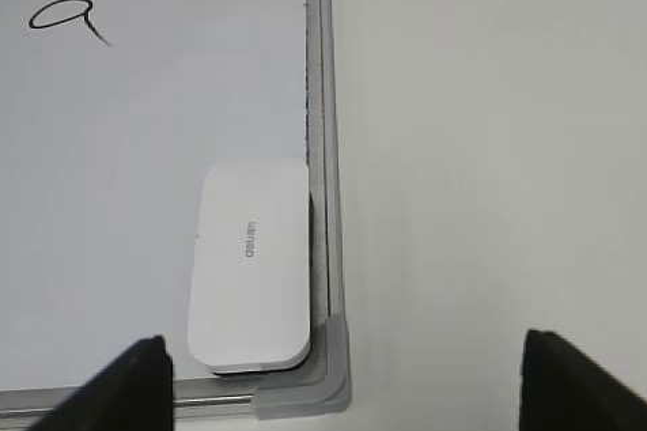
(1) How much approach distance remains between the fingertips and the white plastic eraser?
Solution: 21.2 centimetres
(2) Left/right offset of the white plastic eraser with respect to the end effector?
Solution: left: 4.4 centimetres
